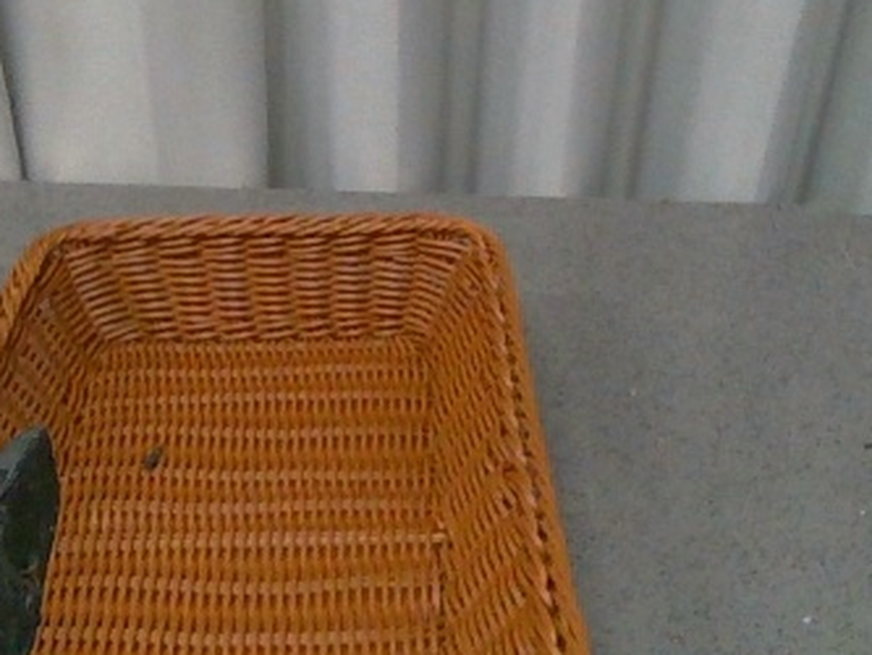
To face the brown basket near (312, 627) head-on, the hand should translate 3.5 centimeters to the left and 26.4 centimeters down.
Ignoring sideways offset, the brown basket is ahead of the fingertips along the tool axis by 19.0 centimeters.
